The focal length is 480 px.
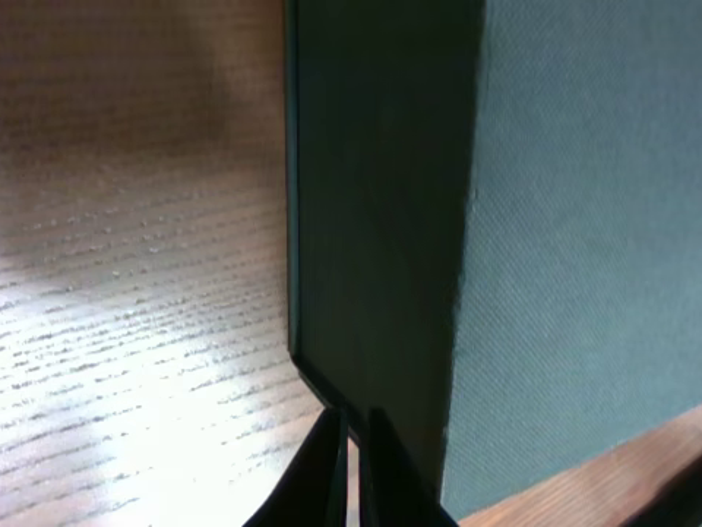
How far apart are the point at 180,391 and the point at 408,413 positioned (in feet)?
0.28

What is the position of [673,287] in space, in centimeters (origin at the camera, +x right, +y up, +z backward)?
(7.9, -0.6, -11.5)

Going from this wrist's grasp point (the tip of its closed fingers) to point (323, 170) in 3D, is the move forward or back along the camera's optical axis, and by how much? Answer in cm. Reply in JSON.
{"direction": "forward", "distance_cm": 2.6}

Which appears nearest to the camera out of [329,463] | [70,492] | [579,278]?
[329,463]

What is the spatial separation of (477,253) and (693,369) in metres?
0.10

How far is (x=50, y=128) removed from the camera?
0.383 ft

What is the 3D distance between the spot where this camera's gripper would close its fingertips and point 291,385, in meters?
0.08

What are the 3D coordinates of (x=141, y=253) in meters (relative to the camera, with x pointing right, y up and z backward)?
(-0.060, 0.003, -0.135)

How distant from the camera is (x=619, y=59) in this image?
0.09 meters

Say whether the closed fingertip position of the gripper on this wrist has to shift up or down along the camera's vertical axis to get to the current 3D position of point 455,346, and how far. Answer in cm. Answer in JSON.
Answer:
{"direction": "up", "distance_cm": 1.9}

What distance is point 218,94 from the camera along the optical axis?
0.439 feet

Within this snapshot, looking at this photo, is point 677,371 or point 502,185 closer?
point 502,185

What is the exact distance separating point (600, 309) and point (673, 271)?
2.6cm

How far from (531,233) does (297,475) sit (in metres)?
0.06

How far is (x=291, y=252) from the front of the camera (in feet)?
0.49

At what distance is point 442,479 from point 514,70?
0.08 metres

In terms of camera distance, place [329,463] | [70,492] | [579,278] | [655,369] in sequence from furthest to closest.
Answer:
[70,492] > [655,369] > [579,278] > [329,463]

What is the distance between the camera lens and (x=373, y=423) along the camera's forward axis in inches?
3.28

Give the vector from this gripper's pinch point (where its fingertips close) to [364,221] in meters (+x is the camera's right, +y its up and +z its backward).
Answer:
(0.004, 0.043, -0.012)

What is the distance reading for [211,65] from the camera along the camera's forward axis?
0.13 metres

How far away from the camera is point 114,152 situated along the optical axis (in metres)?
0.12

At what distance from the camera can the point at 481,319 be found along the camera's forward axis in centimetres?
8.7

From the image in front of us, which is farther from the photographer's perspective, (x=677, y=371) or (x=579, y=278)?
(x=677, y=371)

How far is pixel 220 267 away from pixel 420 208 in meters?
0.08

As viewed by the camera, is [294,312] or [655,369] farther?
[294,312]

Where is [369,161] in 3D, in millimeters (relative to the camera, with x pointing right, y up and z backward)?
(4, 22, -103)

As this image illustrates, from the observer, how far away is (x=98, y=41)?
117mm
